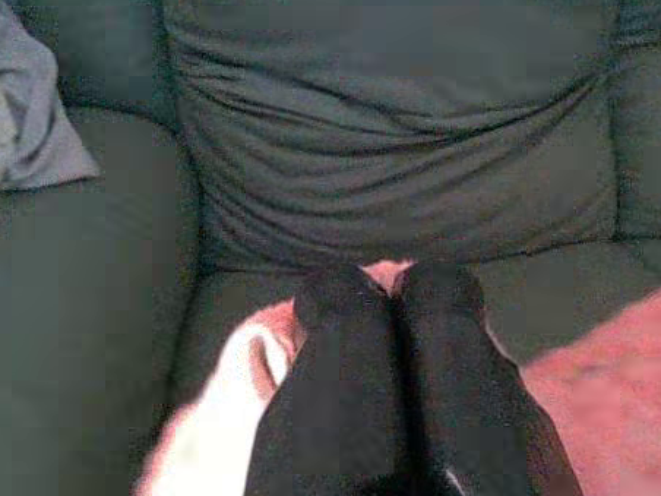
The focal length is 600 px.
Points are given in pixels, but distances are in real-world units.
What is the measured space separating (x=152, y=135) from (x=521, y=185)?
0.412 m

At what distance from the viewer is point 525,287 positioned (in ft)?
2.074

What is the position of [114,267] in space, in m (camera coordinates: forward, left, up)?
(0.487, 0.175, -0.016)

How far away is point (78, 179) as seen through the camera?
1.790 ft

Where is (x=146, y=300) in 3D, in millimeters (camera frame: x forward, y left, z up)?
(494, 152, -44)

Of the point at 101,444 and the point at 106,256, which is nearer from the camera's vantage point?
the point at 101,444

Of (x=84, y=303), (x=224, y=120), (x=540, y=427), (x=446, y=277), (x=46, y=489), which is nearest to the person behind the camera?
(x=540, y=427)

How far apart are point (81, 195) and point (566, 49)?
521 millimetres

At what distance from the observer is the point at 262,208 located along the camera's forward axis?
25.41 inches

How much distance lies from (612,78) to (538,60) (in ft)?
0.466

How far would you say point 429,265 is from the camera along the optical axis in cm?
9.6

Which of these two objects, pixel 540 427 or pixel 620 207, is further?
pixel 620 207

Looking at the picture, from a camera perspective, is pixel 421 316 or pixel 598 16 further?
pixel 598 16

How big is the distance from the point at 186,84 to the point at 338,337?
626 mm

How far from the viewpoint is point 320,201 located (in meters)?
0.633

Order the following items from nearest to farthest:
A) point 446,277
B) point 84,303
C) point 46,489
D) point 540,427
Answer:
point 540,427 → point 446,277 → point 46,489 → point 84,303

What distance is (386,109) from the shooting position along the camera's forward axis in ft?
2.012

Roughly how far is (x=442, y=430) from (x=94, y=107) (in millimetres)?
692

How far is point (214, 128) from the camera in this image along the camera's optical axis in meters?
0.642

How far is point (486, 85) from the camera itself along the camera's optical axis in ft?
2.059

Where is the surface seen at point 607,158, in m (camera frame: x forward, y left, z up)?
(0.708, -0.334, 0.107)

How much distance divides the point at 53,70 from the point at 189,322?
0.277 meters

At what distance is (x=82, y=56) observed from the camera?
65.5 centimetres
